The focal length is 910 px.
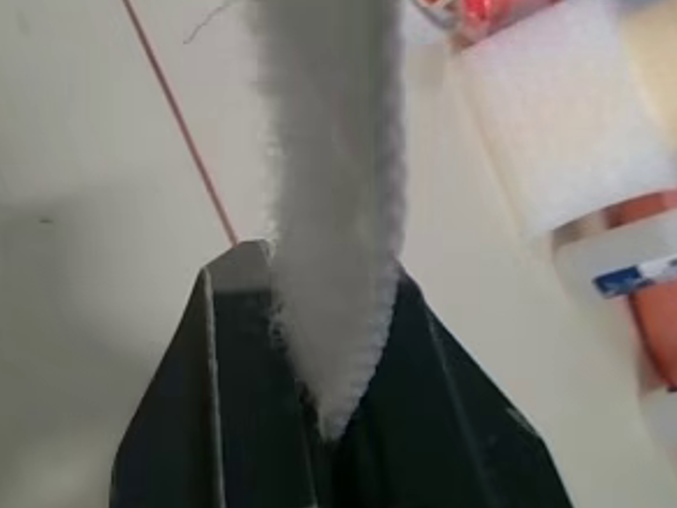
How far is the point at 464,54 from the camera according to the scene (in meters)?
0.350

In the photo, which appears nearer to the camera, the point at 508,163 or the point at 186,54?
the point at 186,54

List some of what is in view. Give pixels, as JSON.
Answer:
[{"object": "strap", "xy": [314, 19]}]

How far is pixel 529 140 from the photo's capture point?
33.8cm

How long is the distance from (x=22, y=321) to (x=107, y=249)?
2.5 cm

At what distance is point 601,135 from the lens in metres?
0.335

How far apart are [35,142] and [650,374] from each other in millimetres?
397

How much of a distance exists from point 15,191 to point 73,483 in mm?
42

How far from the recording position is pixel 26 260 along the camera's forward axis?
0.123 m

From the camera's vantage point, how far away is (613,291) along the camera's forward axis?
376 mm

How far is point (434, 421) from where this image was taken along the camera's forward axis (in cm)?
6.8

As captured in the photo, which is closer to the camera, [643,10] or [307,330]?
[307,330]

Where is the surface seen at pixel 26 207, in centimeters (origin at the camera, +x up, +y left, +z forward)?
(0.7, 4.5, 12.6)

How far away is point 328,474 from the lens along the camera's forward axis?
2.64 inches

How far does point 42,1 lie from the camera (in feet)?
0.481

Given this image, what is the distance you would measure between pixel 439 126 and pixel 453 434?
25.3 cm

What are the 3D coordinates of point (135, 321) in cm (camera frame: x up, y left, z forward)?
(-1.1, 3.2, 14.0)

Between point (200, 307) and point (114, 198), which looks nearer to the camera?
point (200, 307)
